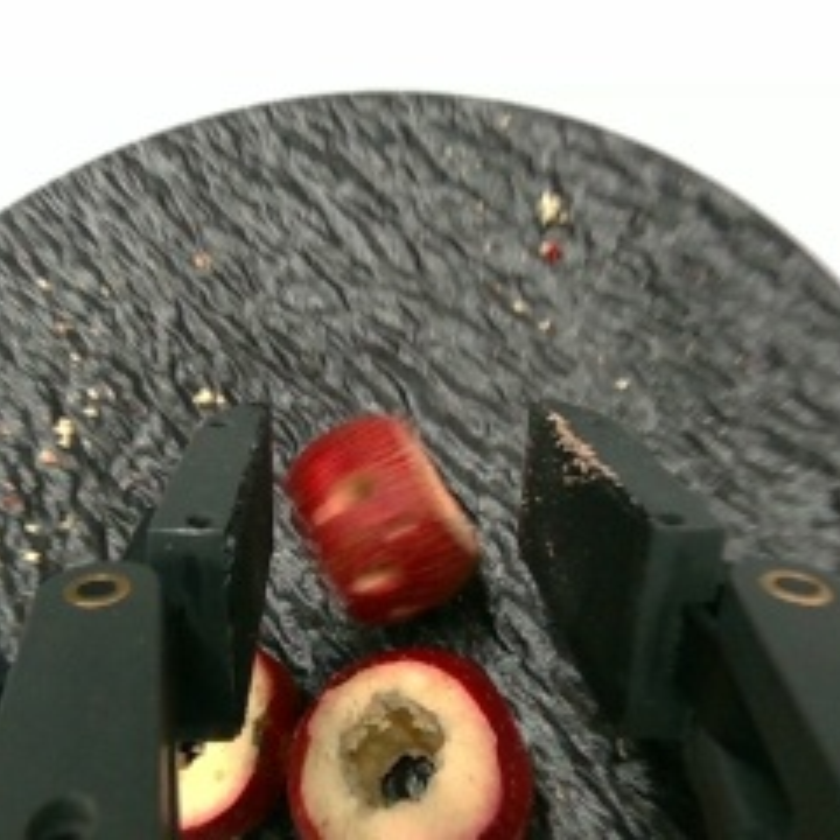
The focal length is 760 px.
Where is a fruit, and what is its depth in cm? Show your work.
Location: (411, 764)
Edges: (295, 743), (523, 743)
Size in the image = 523 - 295 = 228 px
True size ≈ 2.8 cm
Depth = focal length * true size / size in the image = 760 * 2.8 / 228 = 9.3 cm
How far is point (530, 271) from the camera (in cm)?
14.0
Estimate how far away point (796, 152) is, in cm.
15.9
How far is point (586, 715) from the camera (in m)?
0.103
